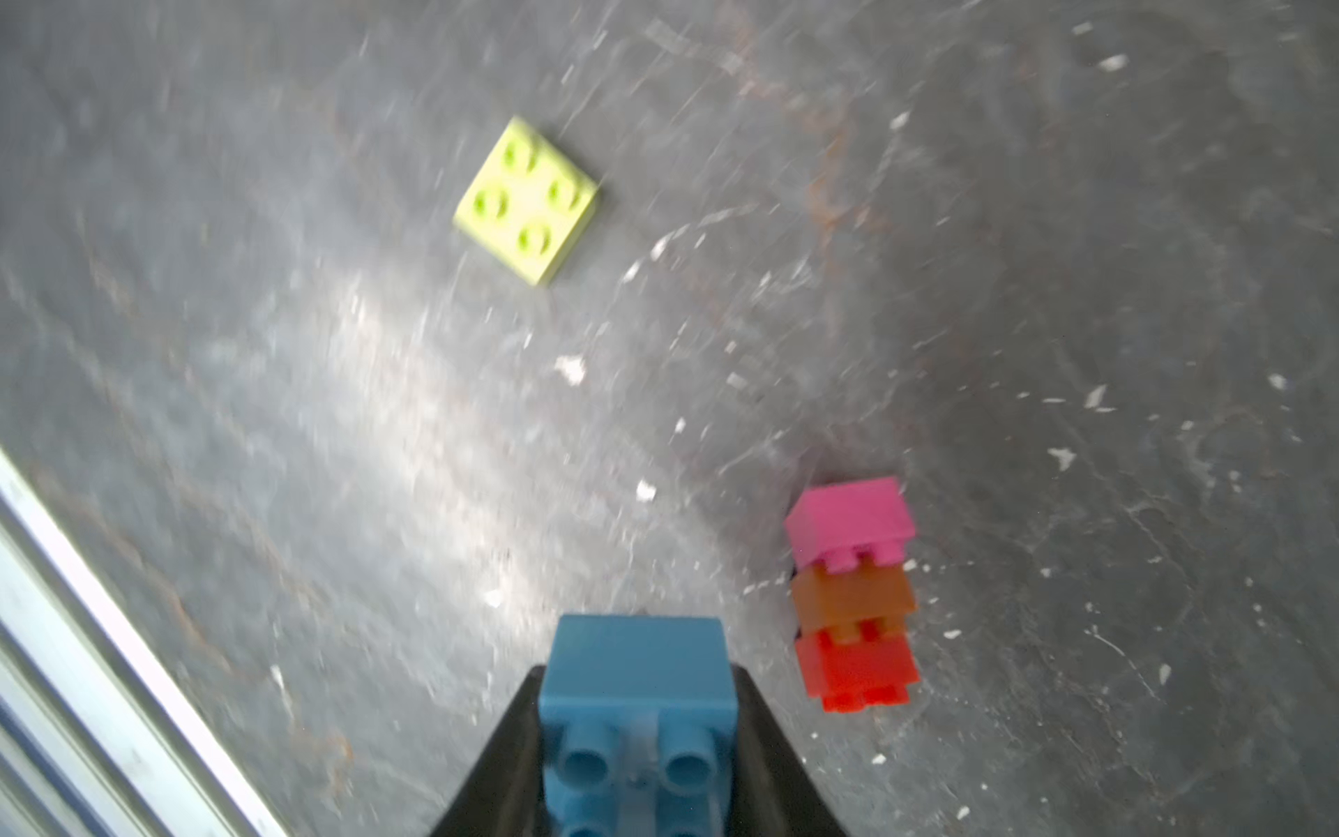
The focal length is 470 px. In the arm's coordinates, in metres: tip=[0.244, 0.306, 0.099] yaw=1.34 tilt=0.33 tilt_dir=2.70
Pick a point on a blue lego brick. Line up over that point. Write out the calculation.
Blue lego brick: at (639, 704)
Going straight down, the gripper lands at: (647, 687)
Error right in the picture: about -0.003 m
Error up in the picture: about 0.012 m (measured in the arm's xy plane; from this camera angle, the point appears below the landing spot)
Picture right, in the arm's axes = (cos(yaw), sin(yaw)) = (cos(1.34), sin(1.34)) = (0.229, 0.973)
Picture up, in the arm's axes = (-sin(yaw), cos(yaw)) = (-0.973, 0.229)
Move = error right * picture right + error up * picture up = -0.003 * (0.229, 0.973) + 0.012 * (-0.973, 0.229) = (-0.012, 0.000) m
Goal = tip + move = (0.244, 0.306) + (-0.012, 0.000) = (0.232, 0.306) m
Distance to move = sqrt((-0.012)^2 + 0.000^2) = 0.012 m
Lined up before moving (within 0.02 m)? 0.012 < 0.02, so yes
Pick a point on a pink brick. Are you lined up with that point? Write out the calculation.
Pink brick: at (853, 518)
Going straight down, the gripper lands at: (647, 687)
Error right in the picture: about 0.072 m
Error up in the picture: about 0.013 m
Picture right, in the arm's axes = (cos(yaw), sin(yaw)) = (cos(1.34), sin(1.34)) = (0.229, 0.973)
Picture up, in the arm's axes = (-sin(yaw), cos(yaw)) = (-0.973, 0.229)
Move = error right * picture right + error up * picture up = 0.072 * (0.229, 0.973) + 0.013 * (-0.973, 0.229) = (0.004, 0.073) m
Goal = tip + move = (0.244, 0.306) + (0.004, 0.073) = (0.248, 0.379) m
Distance to move = sqrt(0.004^2 + 0.073^2) = 0.073 m
Lined up (within 0.02 m)? 0.073 >= 0.02, so no
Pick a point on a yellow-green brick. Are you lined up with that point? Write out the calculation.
Yellow-green brick: at (527, 204)
Going straight down, the gripper lands at: (647, 687)
Error right in the picture: about -0.034 m
Error up in the picture: about 0.105 m
Picture right, in the arm's axes = (cos(yaw), sin(yaw)) = (cos(1.34), sin(1.34)) = (0.229, 0.973)
Picture up, in the arm's axes = (-sin(yaw), cos(yaw)) = (-0.973, 0.229)
Move = error right * picture right + error up * picture up = -0.034 * (0.229, 0.973) + 0.105 * (-0.973, 0.229) = (-0.110, -0.009) m
Goal = tip + move = (0.244, 0.306) + (-0.110, -0.009) = (0.134, 0.297) m
Distance to move = sqrt((-0.110)^2 + (-0.009)^2) = 0.110 m
Lined up (within 0.02 m)? 0.110 >= 0.02, so no
